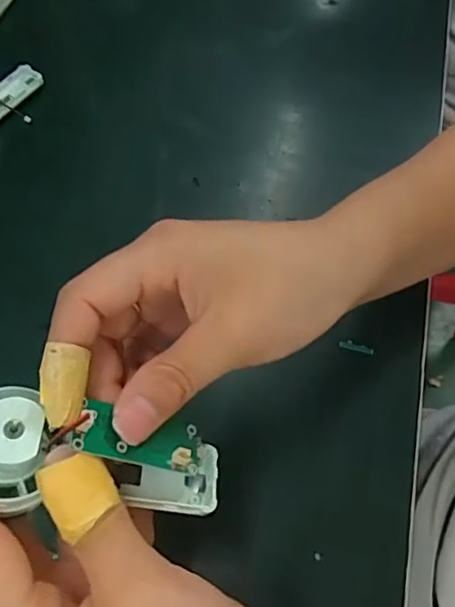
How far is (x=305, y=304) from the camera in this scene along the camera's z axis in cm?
20.0

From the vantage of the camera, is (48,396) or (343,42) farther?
(343,42)

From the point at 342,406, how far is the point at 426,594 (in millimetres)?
130

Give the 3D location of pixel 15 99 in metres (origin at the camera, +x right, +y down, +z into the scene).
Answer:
(-0.167, -0.160, 0.425)

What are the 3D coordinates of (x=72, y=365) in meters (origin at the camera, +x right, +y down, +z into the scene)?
(-0.049, 0.019, 0.178)

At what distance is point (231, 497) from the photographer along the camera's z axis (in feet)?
1.064

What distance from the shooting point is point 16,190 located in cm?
39.5

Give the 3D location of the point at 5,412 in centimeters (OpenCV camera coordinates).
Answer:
(-7.0, 3.4, 17.7)

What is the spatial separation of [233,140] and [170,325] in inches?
10.18

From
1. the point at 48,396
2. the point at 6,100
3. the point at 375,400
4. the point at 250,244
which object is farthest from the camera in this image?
the point at 6,100

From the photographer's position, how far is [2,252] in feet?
1.201

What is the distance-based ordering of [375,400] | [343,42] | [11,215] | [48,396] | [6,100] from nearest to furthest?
[48,396]
[375,400]
[11,215]
[6,100]
[343,42]

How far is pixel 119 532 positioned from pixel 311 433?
0.181 metres

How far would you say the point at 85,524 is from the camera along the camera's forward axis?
17.3 cm

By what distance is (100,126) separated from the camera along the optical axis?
16.74 inches

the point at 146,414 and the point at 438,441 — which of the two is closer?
the point at 146,414

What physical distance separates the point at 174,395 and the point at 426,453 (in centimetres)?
30.8

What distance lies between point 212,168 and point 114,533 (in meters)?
0.280

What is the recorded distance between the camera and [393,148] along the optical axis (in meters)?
0.837

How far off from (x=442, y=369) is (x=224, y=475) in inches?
36.02

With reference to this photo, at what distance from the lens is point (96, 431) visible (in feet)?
0.604

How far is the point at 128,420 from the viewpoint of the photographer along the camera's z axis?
7.30 inches

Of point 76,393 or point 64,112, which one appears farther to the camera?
point 64,112
